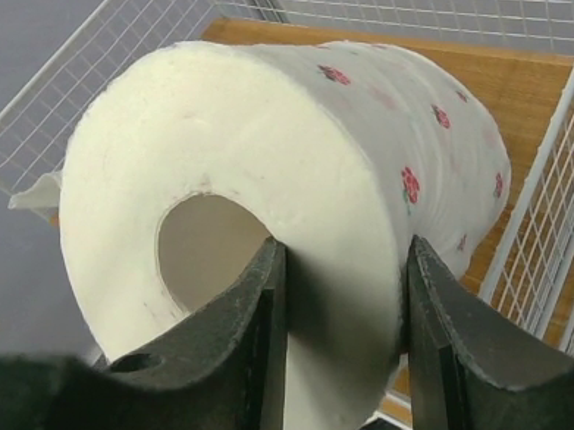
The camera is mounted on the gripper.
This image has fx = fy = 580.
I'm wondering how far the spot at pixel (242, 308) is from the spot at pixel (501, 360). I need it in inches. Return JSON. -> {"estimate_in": 1.7}
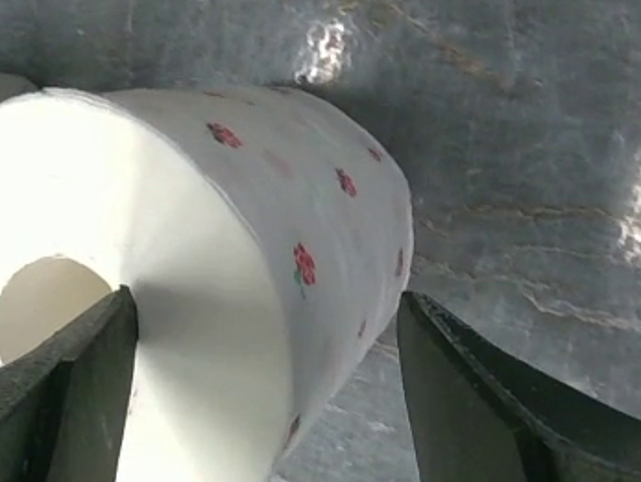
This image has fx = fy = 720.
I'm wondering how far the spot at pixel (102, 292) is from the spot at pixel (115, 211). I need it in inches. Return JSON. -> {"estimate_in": 1.2}
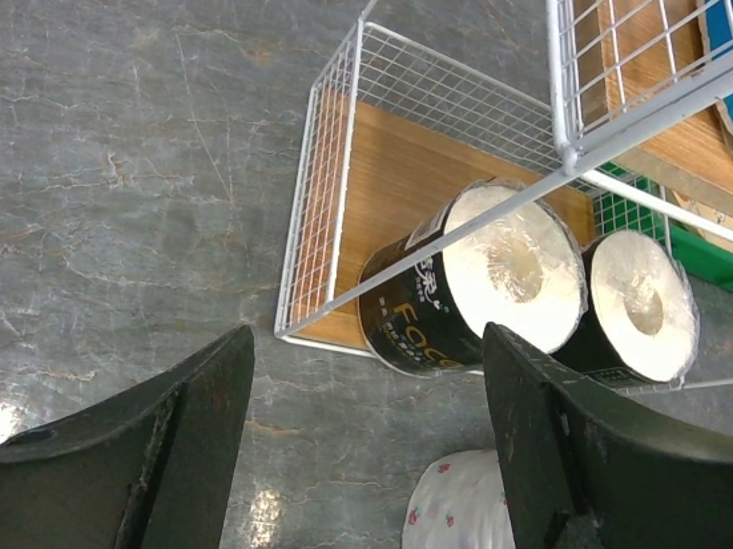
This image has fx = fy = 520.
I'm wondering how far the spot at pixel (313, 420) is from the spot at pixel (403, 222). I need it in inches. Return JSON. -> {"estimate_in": 6.2}
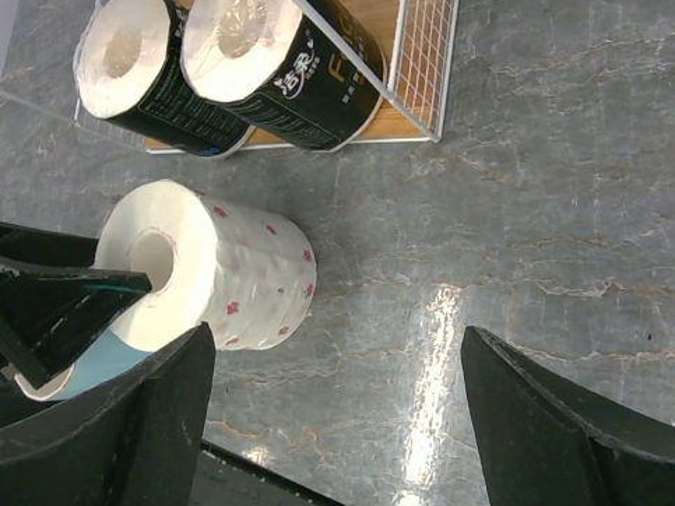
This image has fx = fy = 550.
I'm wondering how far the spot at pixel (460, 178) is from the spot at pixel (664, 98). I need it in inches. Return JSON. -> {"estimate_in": 5.0}
